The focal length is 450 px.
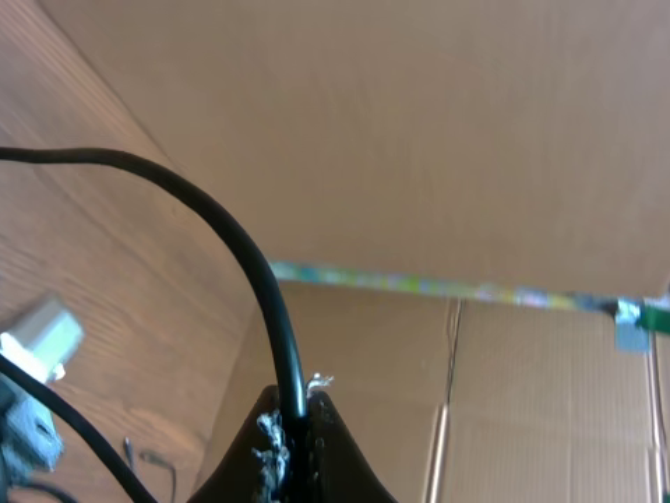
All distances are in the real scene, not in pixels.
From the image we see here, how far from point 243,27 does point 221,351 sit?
25.04 inches

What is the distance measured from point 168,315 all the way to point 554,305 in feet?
2.25

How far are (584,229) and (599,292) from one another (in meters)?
0.19

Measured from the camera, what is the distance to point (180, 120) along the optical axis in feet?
2.15

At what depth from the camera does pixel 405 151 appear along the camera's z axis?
23.81 inches

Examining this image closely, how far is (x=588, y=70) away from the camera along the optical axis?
0.45 meters

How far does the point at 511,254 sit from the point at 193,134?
21.21 inches

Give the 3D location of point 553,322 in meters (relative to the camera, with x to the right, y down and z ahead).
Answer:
(0.383, 0.124, 0.824)

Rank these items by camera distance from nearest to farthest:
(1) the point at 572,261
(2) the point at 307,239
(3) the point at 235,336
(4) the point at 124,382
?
(4) the point at 124,382 < (1) the point at 572,261 < (2) the point at 307,239 < (3) the point at 235,336

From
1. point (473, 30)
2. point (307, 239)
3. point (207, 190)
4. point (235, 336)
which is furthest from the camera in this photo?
point (235, 336)

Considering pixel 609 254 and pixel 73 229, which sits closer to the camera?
pixel 73 229

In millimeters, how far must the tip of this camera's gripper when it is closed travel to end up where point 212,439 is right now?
909

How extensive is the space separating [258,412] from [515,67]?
0.48 meters

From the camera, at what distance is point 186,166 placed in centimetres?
75.9

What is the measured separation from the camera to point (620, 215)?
61.5cm

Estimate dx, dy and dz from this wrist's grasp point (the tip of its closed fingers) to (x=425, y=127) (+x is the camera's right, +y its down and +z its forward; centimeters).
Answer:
(11.6, -18.4, 46.5)

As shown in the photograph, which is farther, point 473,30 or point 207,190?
point 207,190

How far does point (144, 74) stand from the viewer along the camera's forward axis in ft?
1.94

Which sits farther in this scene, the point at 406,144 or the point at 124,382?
the point at 124,382

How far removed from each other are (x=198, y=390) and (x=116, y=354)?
23.5 centimetres

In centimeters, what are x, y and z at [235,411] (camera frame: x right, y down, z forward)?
(-20.6, 32.9, 91.9)

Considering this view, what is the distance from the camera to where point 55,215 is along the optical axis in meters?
0.55

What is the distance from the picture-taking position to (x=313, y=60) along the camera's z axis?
1.690 ft

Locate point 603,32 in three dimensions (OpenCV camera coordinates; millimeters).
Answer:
(236, -193, 415)

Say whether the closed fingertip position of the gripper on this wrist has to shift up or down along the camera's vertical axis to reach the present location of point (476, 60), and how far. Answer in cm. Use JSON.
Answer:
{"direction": "up", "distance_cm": 22.6}

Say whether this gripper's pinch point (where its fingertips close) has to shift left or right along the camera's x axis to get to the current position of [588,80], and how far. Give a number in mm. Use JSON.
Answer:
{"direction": "right", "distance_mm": 254}

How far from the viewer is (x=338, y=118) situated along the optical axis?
58.0cm
